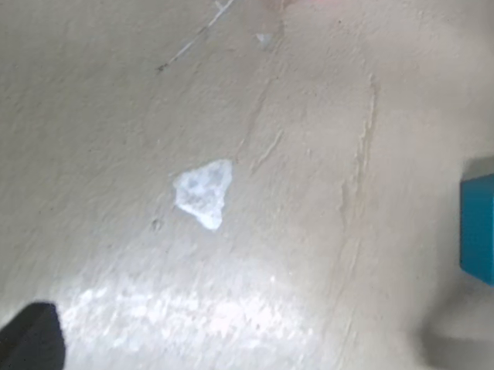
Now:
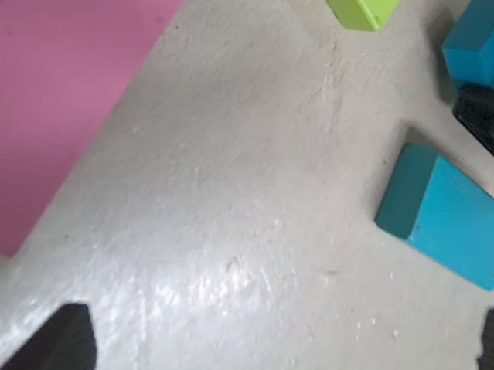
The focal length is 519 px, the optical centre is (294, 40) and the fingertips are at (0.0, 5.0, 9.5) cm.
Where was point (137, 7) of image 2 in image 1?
out of view
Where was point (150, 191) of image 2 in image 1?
[390, 14]
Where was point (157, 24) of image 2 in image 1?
out of view
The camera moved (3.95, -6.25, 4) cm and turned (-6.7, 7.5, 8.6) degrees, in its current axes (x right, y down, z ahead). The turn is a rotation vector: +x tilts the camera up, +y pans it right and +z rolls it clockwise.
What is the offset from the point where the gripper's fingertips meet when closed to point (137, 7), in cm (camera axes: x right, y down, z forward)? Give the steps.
In image 1: out of view, so can't triangulate
Estimated depth ≈ 10.2 cm
Right of the camera = (x − centre x) × depth ÷ focal length = (137 − 294) × 10.2 ÷ 519 = -3.1 cm
Down from the camera = (y − centre y) × depth ÷ focal length = (7 − 40) × 10.2 ÷ 519 = -0.6 cm
Offset = (right, down, depth) − fingertips = (-3.1, -0.6, 10.2) − (0.0, 5.0, 9.5) = (-3.1, -5.6, 0.7) cm
Between the fingers? no
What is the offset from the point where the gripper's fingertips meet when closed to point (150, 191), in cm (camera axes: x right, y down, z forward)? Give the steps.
In image 1: (390, 14)
Lens distortion: small
Without the rotation = (390, 14) rotated by (6.7, -7.5, -8.6) degrees = (313, -56)
Parallax in y = -56 − 191 = -247 px
Pixels from centre = -56 − 40 = -96 px
Depth = (focal length × move down − pixels from centre × move ahead) ÷ parallax = (519 × (-6.25) − (-96) × 4) ÷ (-247) = (-3243.75 − (-384)) ÷ (-247) = -2859.75 ÷ (-247) = 11.6 cm
Right of the camera ≈ -3.2 cm
Down from the camera ≈ 3.2 cm
Offset = (right, down, depth) − fingertips = (-3.2, 3.2, 11.6) − (0.0, 5.0, 9.5) = (-3.2, -1.8, 2.1) cm
Between the fingers? no
